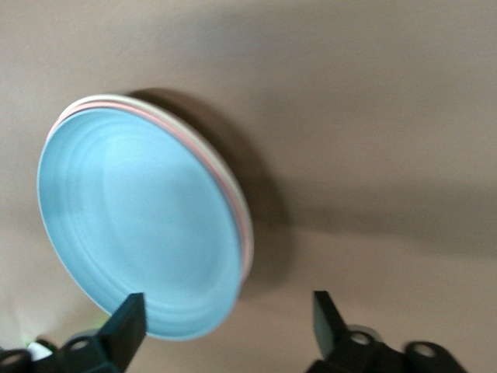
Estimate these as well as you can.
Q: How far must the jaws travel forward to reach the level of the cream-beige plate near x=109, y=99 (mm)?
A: 60
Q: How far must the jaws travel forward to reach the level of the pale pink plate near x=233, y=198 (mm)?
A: 48
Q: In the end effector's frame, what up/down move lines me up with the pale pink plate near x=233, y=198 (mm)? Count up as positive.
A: 47
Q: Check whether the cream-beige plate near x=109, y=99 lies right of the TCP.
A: no
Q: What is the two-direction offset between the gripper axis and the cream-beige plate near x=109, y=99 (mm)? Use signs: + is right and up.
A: (-88, 115)
